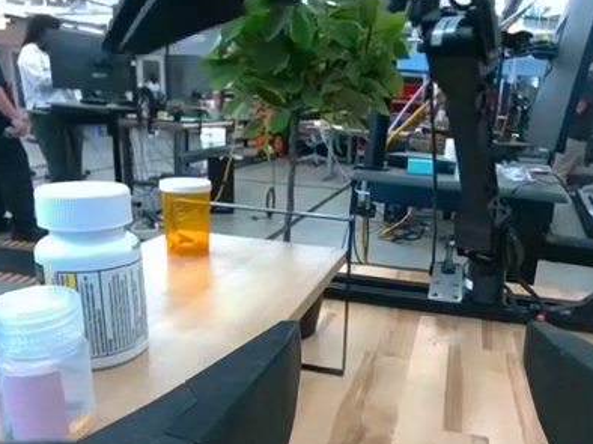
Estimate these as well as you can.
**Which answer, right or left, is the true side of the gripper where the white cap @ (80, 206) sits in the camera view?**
Left

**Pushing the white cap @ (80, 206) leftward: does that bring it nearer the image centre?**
No

